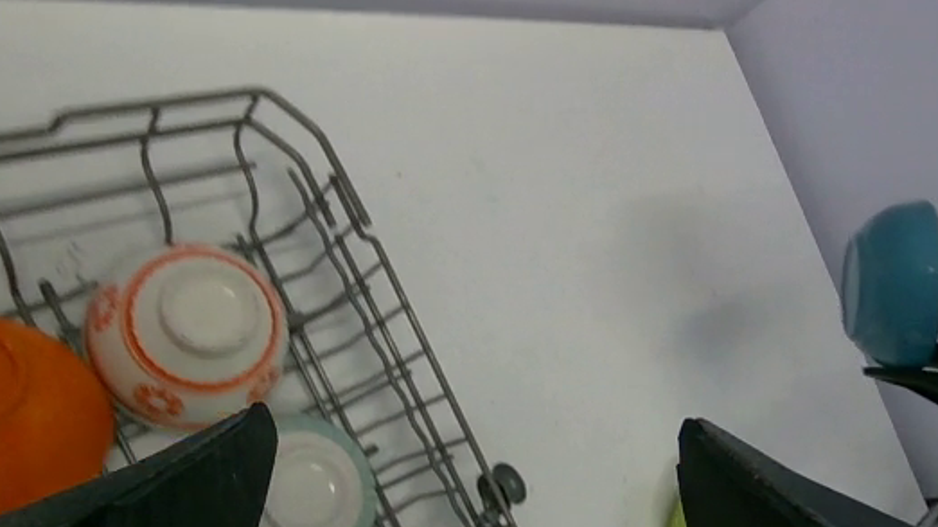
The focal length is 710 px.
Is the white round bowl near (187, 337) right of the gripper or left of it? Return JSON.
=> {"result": "left"}
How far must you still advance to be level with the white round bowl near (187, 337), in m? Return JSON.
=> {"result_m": 0.151}
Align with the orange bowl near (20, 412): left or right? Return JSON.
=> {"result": "left"}
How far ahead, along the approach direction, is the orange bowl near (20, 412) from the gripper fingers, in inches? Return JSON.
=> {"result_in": 3.4}
